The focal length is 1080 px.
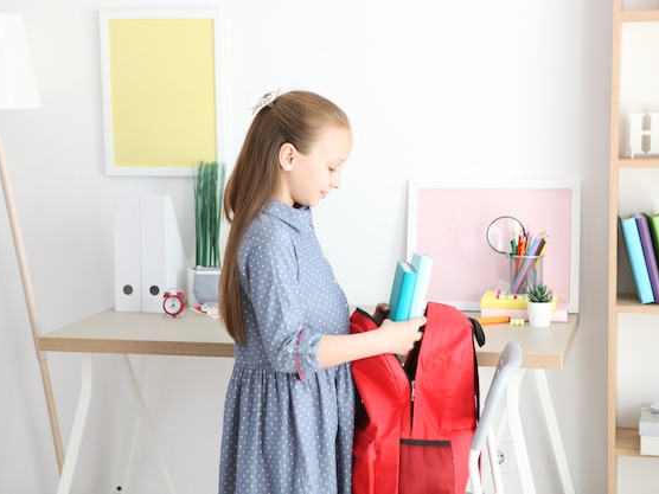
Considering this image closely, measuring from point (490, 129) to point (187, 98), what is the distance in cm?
82

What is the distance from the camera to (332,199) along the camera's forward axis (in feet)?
9.48

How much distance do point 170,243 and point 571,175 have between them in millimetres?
1039

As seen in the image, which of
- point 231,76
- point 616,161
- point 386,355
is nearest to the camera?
point 386,355

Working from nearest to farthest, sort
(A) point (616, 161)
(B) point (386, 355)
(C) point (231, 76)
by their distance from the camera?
1. (B) point (386, 355)
2. (A) point (616, 161)
3. (C) point (231, 76)

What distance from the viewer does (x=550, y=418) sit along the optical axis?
2.73 meters

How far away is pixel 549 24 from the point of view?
2.70 meters

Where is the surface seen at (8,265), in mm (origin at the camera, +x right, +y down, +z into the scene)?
(-939, 56, 3180)

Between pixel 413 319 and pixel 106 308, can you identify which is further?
pixel 106 308

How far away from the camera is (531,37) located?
107 inches

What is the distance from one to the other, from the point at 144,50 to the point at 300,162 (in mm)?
1076

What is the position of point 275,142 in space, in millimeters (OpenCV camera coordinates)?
(-102, -197, 2046)

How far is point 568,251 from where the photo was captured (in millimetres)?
2725

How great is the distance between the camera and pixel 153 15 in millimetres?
2918

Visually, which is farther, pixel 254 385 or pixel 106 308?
pixel 106 308

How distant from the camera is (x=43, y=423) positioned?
324 centimetres

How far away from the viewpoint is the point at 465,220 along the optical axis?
9.17 feet

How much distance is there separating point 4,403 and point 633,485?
182cm

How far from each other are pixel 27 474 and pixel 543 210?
5.65 feet

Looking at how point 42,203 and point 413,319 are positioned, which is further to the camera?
point 42,203

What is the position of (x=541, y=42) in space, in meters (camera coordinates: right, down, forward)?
(0.53, -0.51, 2.71)

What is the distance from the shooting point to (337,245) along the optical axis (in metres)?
2.91

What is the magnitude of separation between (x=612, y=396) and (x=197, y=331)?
1.00m
